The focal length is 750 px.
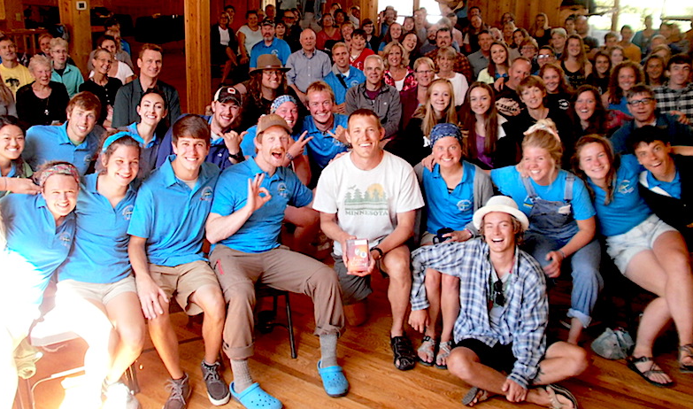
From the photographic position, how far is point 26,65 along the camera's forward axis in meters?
6.74

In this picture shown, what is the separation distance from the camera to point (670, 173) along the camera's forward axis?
387cm

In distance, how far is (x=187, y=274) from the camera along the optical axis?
11.2ft

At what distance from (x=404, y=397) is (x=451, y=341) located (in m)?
0.43

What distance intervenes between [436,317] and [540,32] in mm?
7271

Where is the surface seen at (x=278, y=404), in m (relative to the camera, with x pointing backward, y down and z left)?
(-3.28, 0.87, 0.30)

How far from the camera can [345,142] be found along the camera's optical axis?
182 inches

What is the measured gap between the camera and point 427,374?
11.8 feet

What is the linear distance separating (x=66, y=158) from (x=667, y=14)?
33.9 ft

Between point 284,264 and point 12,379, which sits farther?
point 284,264

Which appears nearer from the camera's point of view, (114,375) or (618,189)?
(114,375)

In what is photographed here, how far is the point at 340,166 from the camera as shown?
3806mm

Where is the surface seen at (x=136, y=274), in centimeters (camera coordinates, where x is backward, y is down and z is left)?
(-329, 31, 92)

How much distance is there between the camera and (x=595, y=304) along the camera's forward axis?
145 inches

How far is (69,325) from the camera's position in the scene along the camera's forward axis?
10.1 feet

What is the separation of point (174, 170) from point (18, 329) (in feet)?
3.14

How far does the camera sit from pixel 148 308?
3201mm

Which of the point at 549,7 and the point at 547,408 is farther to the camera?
the point at 549,7

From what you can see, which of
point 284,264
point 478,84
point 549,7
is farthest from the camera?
point 549,7

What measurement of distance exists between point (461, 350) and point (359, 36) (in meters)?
4.80

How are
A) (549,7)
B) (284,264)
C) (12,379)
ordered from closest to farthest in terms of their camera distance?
(12,379), (284,264), (549,7)

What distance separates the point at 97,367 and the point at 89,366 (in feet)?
0.12

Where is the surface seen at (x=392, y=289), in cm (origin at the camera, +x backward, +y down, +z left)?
(-378, 43, -23)
